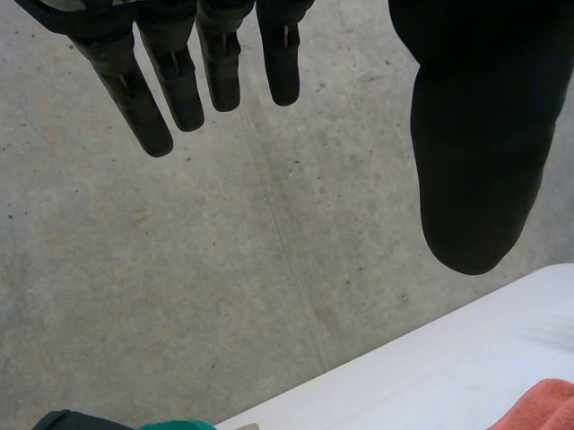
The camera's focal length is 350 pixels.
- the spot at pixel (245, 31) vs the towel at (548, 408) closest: the towel at (548, 408)
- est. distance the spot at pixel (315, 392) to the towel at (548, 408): 381 mm
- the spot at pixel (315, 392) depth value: 638 mm
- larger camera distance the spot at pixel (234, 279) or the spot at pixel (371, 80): the spot at pixel (371, 80)
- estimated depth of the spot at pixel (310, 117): 752 mm
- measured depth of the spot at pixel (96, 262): 618 mm
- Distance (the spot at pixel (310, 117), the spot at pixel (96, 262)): 503 mm
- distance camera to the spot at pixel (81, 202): 620 mm
